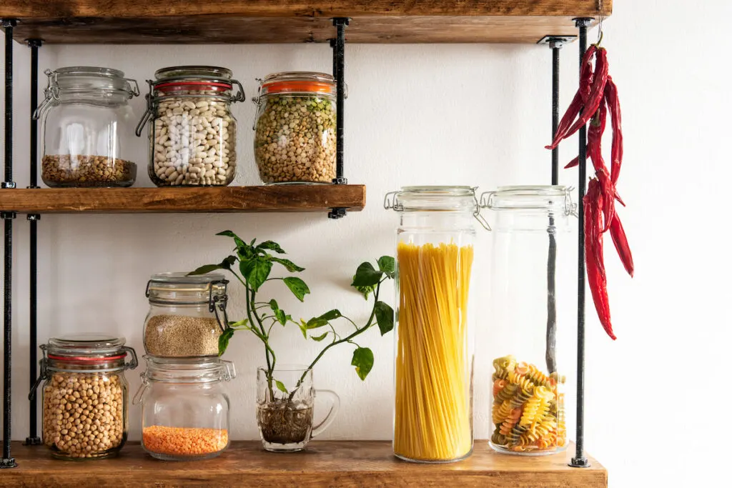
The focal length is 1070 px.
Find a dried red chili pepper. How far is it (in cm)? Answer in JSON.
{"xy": [597, 254], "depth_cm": 126.6}
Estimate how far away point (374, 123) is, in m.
1.416
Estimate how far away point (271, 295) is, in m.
1.403
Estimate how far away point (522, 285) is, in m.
1.294
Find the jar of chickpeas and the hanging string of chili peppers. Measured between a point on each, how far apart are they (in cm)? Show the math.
Jar of chickpeas: at (85, 395), depth ≈ 126.3 cm
Hanging string of chili peppers: at (603, 180), depth ≈ 126.9 cm
Difference across the image ≈ 66.2 cm
Depth difference = 126.9 − 126.3 = 0.6 cm
Total distance = √(difference across the image² + depth difference²) = √(66.2² + 0.6²) = 66.2 cm
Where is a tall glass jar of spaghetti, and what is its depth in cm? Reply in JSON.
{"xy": [434, 323], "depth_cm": 126.3}
